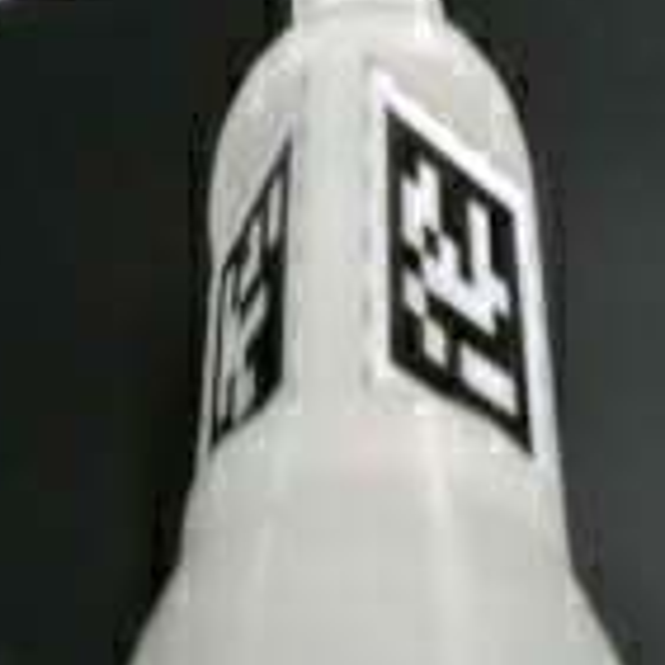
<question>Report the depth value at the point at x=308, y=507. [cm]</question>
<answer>Approx. 6.6 centimetres</answer>
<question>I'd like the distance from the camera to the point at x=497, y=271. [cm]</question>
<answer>Approx. 8.8 centimetres</answer>
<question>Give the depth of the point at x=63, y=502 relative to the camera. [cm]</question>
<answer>Approx. 12.0 centimetres</answer>
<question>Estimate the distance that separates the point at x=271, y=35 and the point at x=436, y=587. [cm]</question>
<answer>Approx. 9.6 centimetres</answer>
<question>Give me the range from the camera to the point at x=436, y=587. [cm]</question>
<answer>Approx. 6.1 centimetres</answer>
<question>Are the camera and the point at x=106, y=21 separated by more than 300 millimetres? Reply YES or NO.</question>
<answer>NO</answer>
